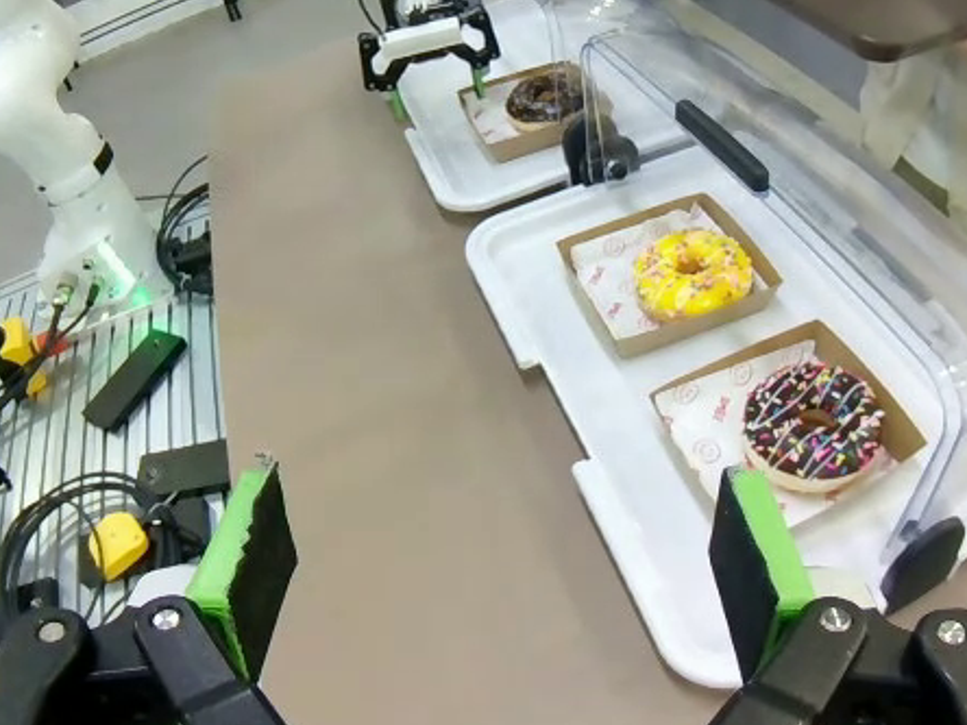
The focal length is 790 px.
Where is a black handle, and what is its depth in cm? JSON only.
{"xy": [693, 120], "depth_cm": 45.6}
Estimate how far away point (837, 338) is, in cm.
50.7
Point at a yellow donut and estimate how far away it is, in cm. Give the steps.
Pixel: (693, 273)
Opposite edges: (637, 288), (748, 256)
Size in the image = √((748 - 637)² + (288 - 256)²) = 116 px
Physical size ≈ 9.2 cm
Distance = focal length · physical size / size in the image = 790 · 9.2 / 116 = 62.7 cm
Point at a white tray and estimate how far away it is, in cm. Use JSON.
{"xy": [650, 508], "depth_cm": 48.0}
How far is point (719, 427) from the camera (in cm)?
49.4
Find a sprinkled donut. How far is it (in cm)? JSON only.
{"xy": [815, 416], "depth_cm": 46.2}
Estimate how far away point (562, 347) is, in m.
0.601
